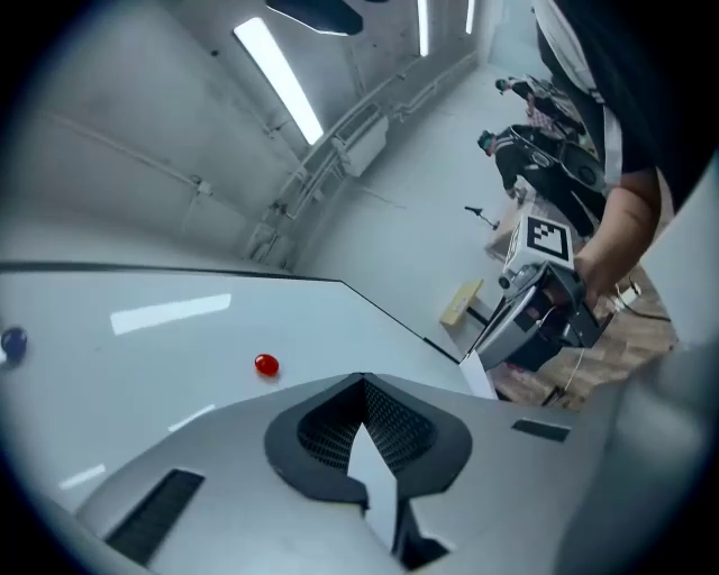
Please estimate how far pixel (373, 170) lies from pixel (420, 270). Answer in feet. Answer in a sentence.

The distance of pixel (373, 170) from pixel (420, 270) is about 6.4 ft.

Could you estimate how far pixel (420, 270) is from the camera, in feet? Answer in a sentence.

Relative to the camera, pixel (420, 270) sits at a depth of 7.9 ft.

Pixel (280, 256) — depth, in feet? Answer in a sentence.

The z-distance from the camera to pixel (280, 256) is 8.1 ft.

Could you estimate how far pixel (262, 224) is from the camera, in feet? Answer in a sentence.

The camera sees pixel (262, 224) at a depth of 5.7 ft.

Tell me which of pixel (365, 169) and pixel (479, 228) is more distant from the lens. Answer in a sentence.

Seen from the camera, of pixel (365, 169) and pixel (479, 228) the further one is pixel (365, 169).

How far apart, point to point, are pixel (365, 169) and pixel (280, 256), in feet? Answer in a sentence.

The real-world distance between pixel (365, 169) and pixel (280, 256) is approximately 7.0 ft.

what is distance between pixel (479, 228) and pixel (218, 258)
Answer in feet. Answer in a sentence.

A straight line from pixel (479, 228) to pixel (218, 258) would be 11.0 ft long.

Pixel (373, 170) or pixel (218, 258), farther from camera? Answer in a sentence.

In this photo, of pixel (373, 170) and pixel (218, 258), the more distant one is pixel (373, 170).

